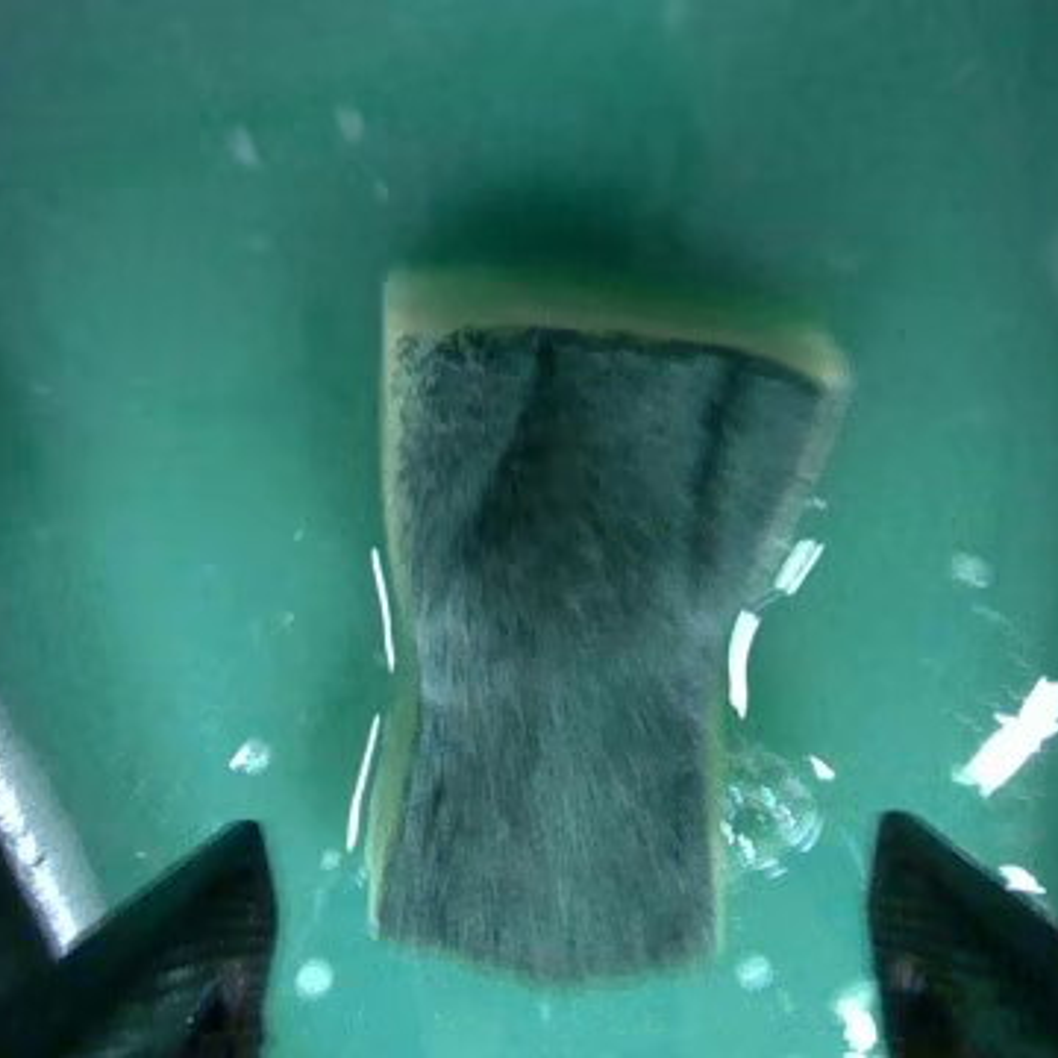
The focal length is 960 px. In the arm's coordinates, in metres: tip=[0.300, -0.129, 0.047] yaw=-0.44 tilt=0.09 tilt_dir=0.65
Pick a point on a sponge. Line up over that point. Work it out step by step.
Sponge: pixel (577, 589)
Going straight down, the gripper lands at: (562, 707)
Error right in the image ≈ 0.001 m
Error up in the image ≈ 0.017 m
Image right, in the arm's axes = (cos(yaw), sin(yaw)) = (cos(-0.44), sin(-0.44)) = (0.905, -0.426)
Image up, in the arm's axes = (-sin(yaw), cos(yaw)) = (0.426, 0.905)
Move = error right × image right + error up × image up = 0.001 × (0.905, -0.426) + 0.017 × (0.426, 0.905) = (0.008, 0.015) m
New position = tip + move = (0.300, -0.129) + (0.008, 0.015) = (0.308, -0.114) m
Length of the move = √(0.008² + 0.015²) = 0.017 m
Lined up before the move (within 0.02 m)? 0.017 < 0.02, so yes
